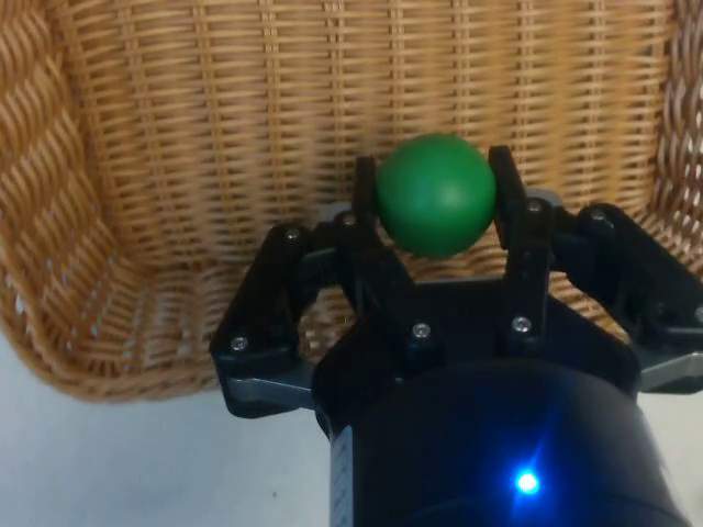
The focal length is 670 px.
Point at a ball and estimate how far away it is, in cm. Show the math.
Position in the image: (436, 195)
Edges: (431, 134), (442, 258)
Size in pixels = √((442 - 431)² + (258 - 134)²) = 124 px
True size ≈ 4.0 cm
Depth = focal length · true size / size in pixels = 670 · 4.0 / 124 = 21.6 cm
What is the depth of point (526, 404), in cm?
11.3
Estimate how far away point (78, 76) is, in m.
0.26
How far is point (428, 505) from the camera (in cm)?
10.2
